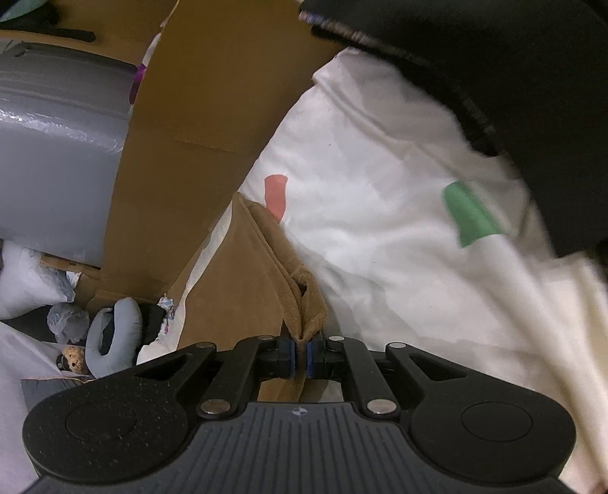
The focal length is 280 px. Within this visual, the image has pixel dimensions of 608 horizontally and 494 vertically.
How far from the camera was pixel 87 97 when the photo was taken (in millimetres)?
379

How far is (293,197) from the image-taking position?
0.28 m

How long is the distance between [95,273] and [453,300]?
2.740 ft

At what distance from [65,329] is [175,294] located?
0.42 m

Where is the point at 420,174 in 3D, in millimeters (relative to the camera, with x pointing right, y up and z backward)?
(74, 53, -163)

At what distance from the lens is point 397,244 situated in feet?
0.58

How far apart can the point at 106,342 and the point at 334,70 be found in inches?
34.22

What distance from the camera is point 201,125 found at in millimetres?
310

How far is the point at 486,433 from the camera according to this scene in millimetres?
41

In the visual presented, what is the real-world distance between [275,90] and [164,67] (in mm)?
131

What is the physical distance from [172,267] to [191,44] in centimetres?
54.1

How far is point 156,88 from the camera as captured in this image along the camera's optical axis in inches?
9.43

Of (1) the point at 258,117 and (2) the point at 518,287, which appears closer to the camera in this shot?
(2) the point at 518,287

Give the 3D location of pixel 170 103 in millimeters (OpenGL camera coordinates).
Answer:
(-154, 180, -266)

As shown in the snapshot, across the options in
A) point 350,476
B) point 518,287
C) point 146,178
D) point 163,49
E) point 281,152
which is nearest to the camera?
point 350,476

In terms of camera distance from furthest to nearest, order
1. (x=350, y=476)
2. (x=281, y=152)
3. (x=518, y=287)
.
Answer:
(x=281, y=152) → (x=518, y=287) → (x=350, y=476)

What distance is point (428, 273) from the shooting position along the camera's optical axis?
153 millimetres

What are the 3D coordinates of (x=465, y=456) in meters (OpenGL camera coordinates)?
(0.030, -0.037, -0.037)

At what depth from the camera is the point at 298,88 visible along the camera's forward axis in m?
0.29

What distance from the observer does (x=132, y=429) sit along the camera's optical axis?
4.3 cm

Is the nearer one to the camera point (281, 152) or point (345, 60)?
point (345, 60)

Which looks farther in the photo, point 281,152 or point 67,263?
point 67,263

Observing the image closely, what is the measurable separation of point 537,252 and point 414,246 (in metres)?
0.08
